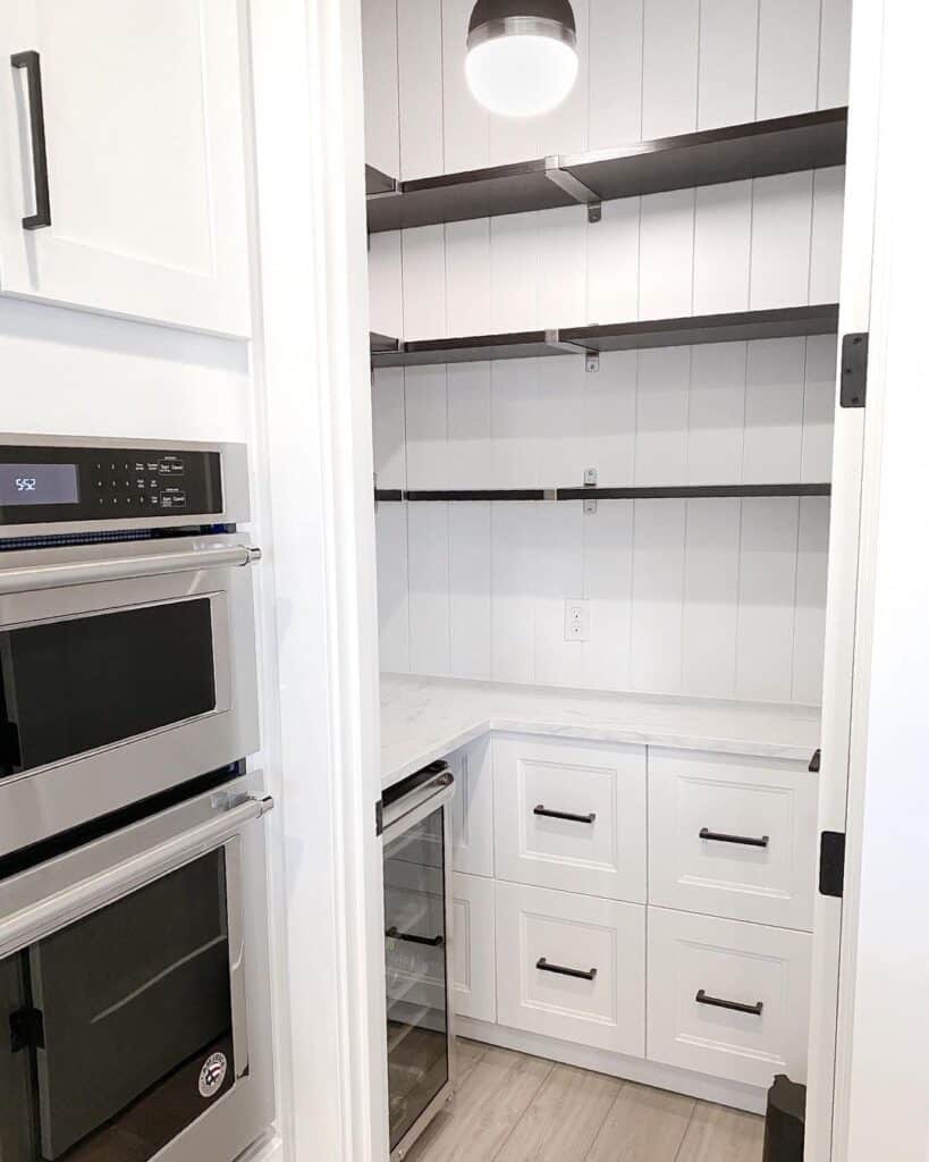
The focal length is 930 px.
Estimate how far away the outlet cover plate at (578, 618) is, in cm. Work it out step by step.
Edges: (577, 599), (577, 642)
Real size ≈ 12.0 cm
Apparent size = 642 - 599 = 43 px
Distance from the camera = focal length · real size / apparent size = 930 · 12.0 / 43 = 259.5 cm
